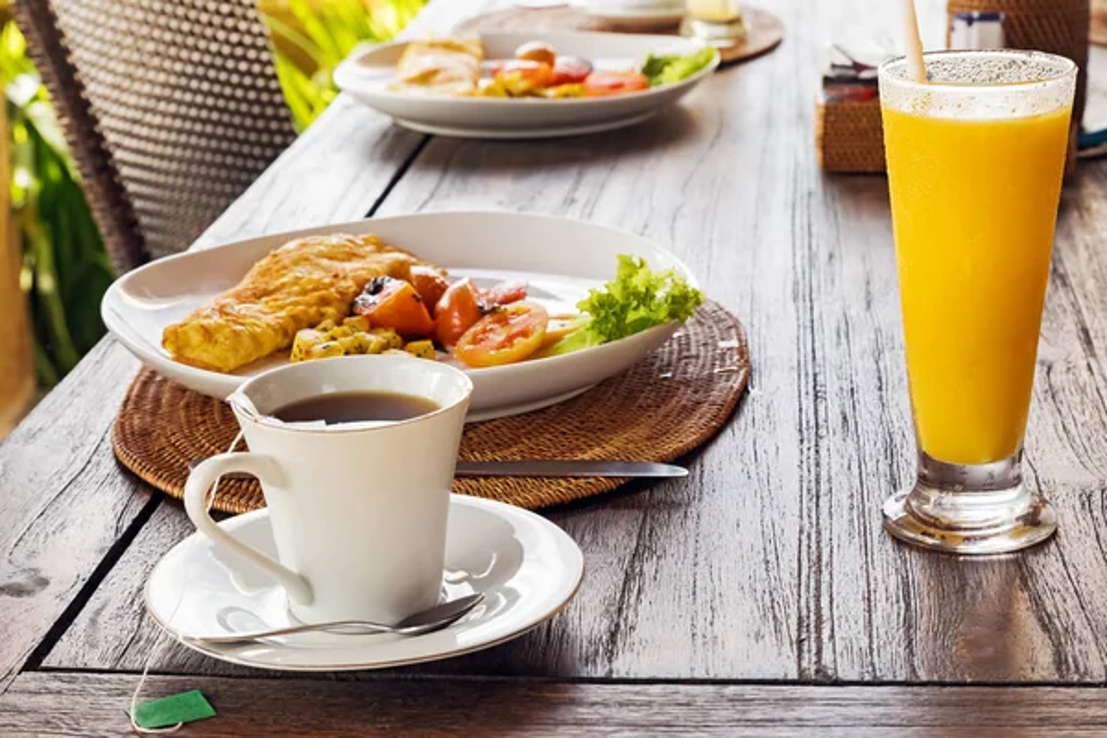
What's the distance between the braided placemat seen at (561, 430) and the teaspoon on saucer seen at (364, 626)?
Answer:
20.7 cm.
Next, the distance between the tall glass of orange juice seen at (973, 283) and the breakfast plate seen at (428, 240).
Answer:
41.2 cm.
Who's farther from the camera here, the breakfast plate seen at (428, 240) or the white saucer seen at (475, 565)?
Answer:
The breakfast plate.
What's the distance from my viewpoint to the braided placemat seen at (561, 430)?
Answer:
106.9 cm.
